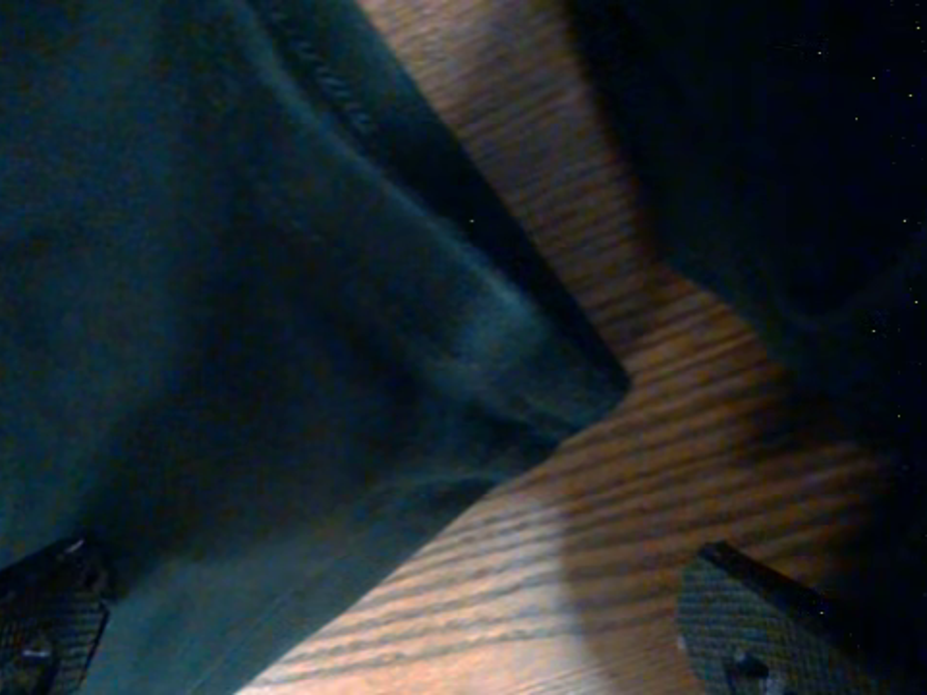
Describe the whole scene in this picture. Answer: Dark, greenish-blue fabric with a seam along its edge fills much of the left side, lying on a wood-grain surface. Another very dark area, possibly more fabric, covers the right side. The tips of two dark, ridged gripper fingers show at the lower left and lower right, and the picture is dim and a little blurry.
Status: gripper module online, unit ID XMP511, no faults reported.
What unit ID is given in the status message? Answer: The unit ID is XMP511.
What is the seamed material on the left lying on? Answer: The dark fabric on the left is lying on a wood-grain surface.
Estimate how much forward motion is left before the fingertips draw even with the point seen at (70, 290). No need to be exact. Answer: 3 centimetres
Lateral offset, tool tip to the point seen at (70, 290)? No need to be exact. Answer: 5 centimetres to the left
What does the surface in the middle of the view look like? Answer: It is a brown, wood-like surface with dark grain lines, partly lit and partly in shadow.
